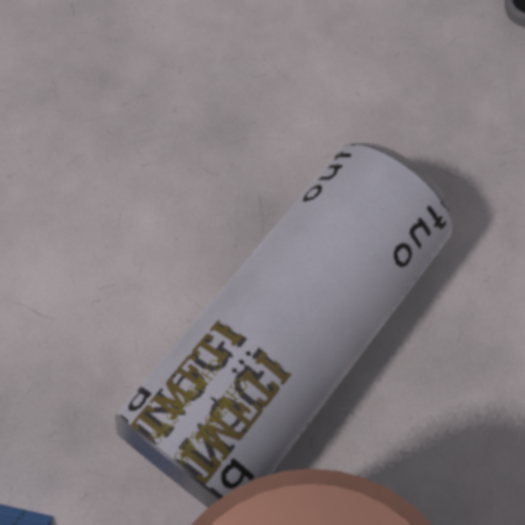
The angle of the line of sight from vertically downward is 23 deg.
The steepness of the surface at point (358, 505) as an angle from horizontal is 0 deg.
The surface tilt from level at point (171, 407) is 15 deg.
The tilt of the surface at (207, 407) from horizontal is 6 deg.
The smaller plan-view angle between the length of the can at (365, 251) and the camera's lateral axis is 51 deg.
